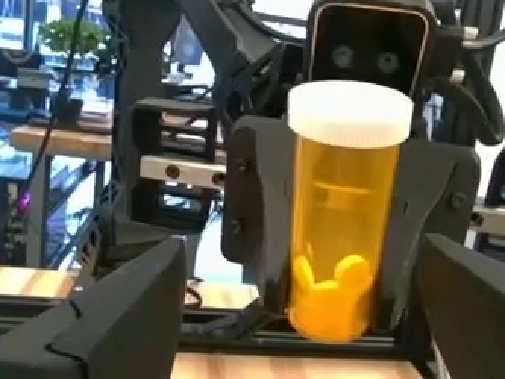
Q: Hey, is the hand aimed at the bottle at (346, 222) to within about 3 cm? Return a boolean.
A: true
